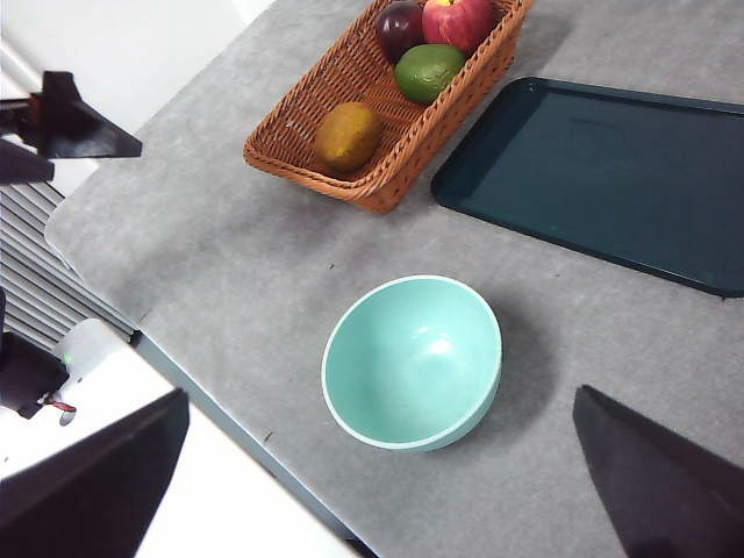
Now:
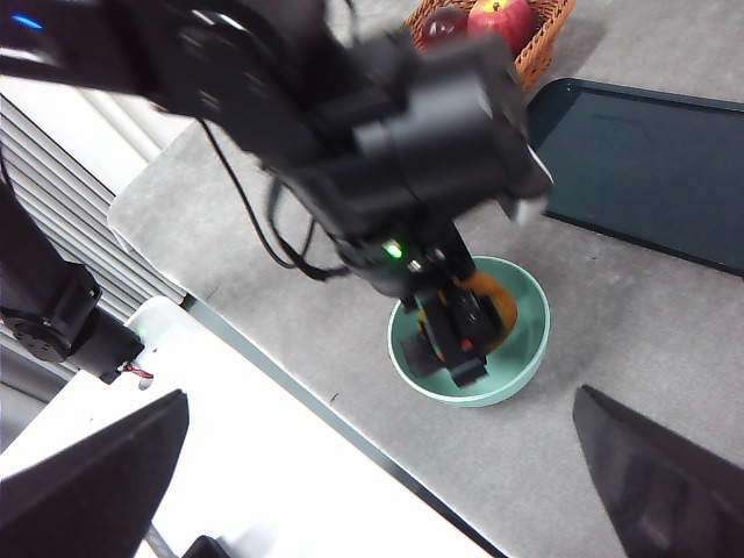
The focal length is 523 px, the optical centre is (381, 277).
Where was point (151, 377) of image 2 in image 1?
[74, 410]
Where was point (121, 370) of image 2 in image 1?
[42, 402]
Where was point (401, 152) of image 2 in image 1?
moved
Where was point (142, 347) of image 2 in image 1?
[67, 376]
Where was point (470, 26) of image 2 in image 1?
[425, 21]
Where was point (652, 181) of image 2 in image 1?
[621, 189]
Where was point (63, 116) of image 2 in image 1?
hidden
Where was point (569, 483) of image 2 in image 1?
[526, 541]
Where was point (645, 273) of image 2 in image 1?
[613, 293]
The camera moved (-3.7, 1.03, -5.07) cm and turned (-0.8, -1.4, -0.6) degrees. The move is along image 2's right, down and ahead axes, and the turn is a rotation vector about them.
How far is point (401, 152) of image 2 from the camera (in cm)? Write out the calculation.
Match in image 1: it moved, so can't triangulate
Depth: about 21.9 cm
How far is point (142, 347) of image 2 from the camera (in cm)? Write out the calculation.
Match in image 1: (67, 376)
Lens distortion: small
Corrected for the turn = (67, 376) rotated by (0.8, 1.4, 0.6) degrees = (84, 364)
Shift in x = 84 - 142 = -58 px
Pixels from centre = 84 - 381 = -297 px
Depth = (focal length * move right - pixels from centre * move ahead) / shift = (523 * (-3.7) - (-297) * (-5.07)) / (-58) = (-1935.1 - 1505.79) / (-58) = -3440.89 / (-58) = 59.3 cm
